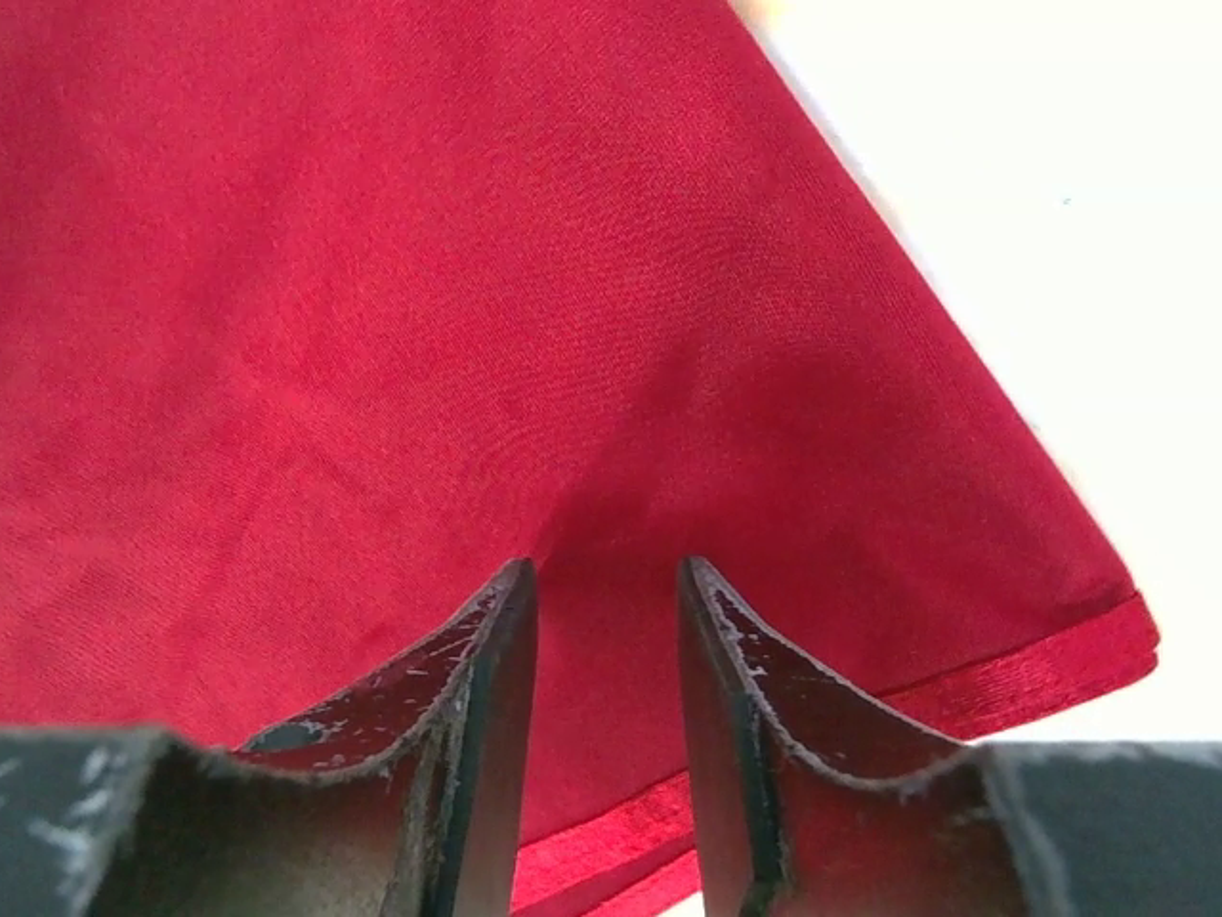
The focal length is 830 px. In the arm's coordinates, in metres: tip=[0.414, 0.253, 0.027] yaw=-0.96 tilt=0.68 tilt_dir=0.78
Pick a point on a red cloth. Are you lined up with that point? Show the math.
Red cloth: at (296, 325)
Where the gripper would land if lowered vertically: (608, 574)
Gap right in the image ≈ -0.056 m
Gap up in the image ≈ 0.044 m
Image right, in the arm's axes = (cos(yaw), sin(yaw)) = (cos(-0.96), sin(-0.96)) = (0.574, -0.819)
Image up, in the arm's axes = (-sin(yaw), cos(yaw)) = (0.819, 0.574)
Move = gap right × image right + gap up × image up = -0.056 × (0.574, -0.819) + 0.044 × (0.819, 0.574) = (0.004, 0.071) m
New position = tip + move = (0.414, 0.253) + (0.004, 0.071) = (0.418, 0.324) m
Distance to move = √(0.004² + 0.071²) = 0.071 m
Lined up (within 0.02 m)? 0.071 ≥ 0.02, so no
